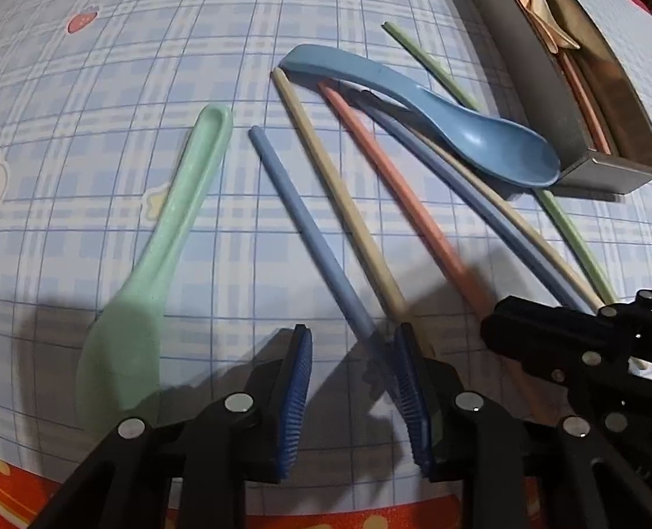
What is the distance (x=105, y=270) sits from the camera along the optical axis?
12.9 cm

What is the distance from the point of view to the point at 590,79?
0.19 meters

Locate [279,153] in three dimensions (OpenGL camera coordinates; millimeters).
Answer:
(-21, 48, -151)

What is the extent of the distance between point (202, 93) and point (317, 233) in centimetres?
9.2

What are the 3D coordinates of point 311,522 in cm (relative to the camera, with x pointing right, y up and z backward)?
(-0.8, -10.2, -11.4)

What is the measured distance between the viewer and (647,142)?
0.497ft

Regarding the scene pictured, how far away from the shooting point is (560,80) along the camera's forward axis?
0.14 meters

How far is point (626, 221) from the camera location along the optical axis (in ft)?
0.56

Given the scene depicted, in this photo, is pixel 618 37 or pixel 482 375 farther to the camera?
pixel 618 37

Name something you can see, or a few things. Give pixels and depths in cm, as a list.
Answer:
- green spoon (150, 258): 12.8 cm
- beige chopstick (336, 189): 14.8 cm
- blue spoon (469, 137): 15.2 cm
- blue chopstick (308, 224): 14.2 cm

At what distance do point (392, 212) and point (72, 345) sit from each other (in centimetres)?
14.9

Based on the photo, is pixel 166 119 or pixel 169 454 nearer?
pixel 169 454

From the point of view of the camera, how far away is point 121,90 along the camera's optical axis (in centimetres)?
15.0

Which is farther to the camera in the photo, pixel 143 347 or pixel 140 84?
pixel 140 84

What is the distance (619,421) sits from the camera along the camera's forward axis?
0.07m

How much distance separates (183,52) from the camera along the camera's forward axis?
0.525 feet

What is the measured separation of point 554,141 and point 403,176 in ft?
0.30

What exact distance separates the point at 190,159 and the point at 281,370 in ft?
0.31
